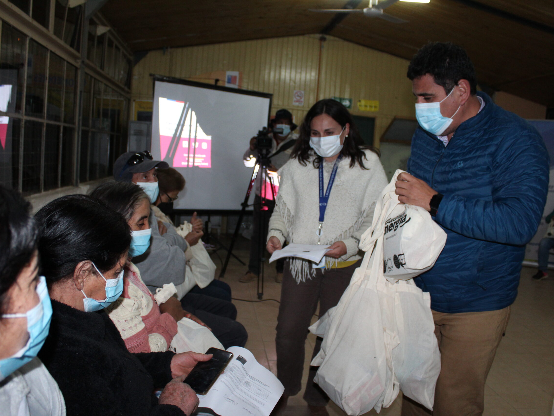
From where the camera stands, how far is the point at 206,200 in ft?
15.1

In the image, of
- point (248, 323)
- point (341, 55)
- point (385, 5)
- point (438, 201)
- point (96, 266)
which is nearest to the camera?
point (96, 266)

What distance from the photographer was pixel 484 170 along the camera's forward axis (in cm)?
128

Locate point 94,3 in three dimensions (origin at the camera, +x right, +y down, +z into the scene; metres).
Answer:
(-1.74, -1.94, 3.79)

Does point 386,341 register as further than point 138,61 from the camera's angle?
No

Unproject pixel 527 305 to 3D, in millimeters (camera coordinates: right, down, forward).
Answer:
(2549, 996, 4142)

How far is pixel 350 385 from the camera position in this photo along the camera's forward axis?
133 cm

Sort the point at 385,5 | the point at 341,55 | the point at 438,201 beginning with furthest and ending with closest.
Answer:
the point at 341,55 > the point at 385,5 > the point at 438,201

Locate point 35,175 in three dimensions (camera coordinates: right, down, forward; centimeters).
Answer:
(-198, -26, 324)

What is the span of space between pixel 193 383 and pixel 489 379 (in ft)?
7.12

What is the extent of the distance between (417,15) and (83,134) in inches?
173

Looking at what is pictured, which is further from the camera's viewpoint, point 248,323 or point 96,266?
point 248,323

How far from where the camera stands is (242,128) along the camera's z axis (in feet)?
15.6

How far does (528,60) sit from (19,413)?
22.4 ft

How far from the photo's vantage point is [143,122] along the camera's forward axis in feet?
18.8

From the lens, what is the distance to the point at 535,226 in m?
1.16

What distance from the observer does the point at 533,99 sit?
23.6 ft

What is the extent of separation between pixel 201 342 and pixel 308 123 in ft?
3.63

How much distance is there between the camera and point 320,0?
5359 millimetres

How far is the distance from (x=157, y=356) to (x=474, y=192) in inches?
45.0

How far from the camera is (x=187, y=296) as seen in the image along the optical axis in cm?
230

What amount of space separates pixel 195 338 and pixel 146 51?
6.18 meters

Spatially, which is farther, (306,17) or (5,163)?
(306,17)
